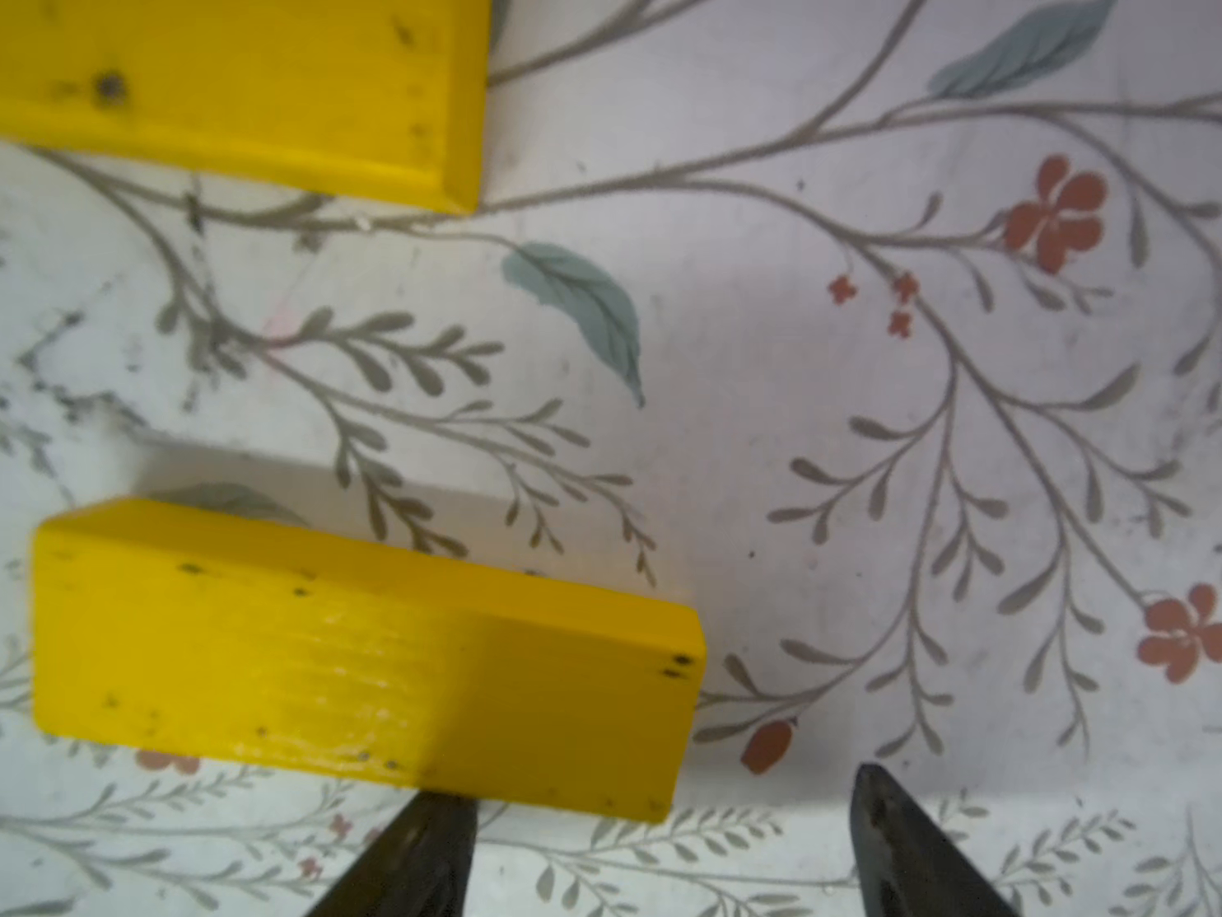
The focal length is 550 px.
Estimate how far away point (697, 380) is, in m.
0.087
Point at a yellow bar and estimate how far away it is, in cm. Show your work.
Location: (267, 643)
Edges: (33, 607), (693, 711)
Span in the image = √((693 − 33)² + (711 − 607)²) = 668 px
True span ≈ 8.9 cm
Depth = focal length × true span / span in the image = 550 × 8.9 / 668 = 7.3 cm
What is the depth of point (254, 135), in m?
0.063
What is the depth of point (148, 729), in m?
0.077
